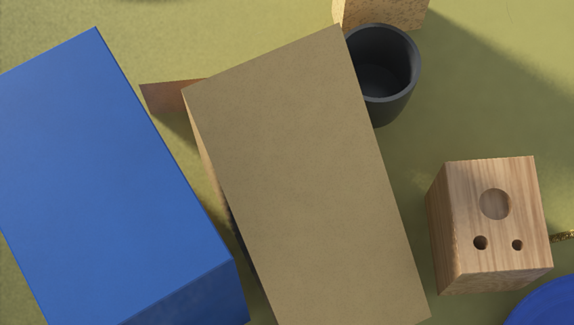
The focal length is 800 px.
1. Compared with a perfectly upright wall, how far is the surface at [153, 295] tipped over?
90°
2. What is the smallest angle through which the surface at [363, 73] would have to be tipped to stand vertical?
90°
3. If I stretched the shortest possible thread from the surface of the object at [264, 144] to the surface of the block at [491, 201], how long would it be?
0.01 meters
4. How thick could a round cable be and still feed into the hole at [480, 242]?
0.01 meters
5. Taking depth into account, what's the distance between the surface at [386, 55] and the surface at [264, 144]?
0.16 meters
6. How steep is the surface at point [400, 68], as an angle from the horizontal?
85°
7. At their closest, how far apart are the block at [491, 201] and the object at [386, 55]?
0.06 meters
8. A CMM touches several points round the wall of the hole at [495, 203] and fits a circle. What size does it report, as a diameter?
0.02 meters
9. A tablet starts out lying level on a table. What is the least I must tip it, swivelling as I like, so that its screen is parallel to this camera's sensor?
19°
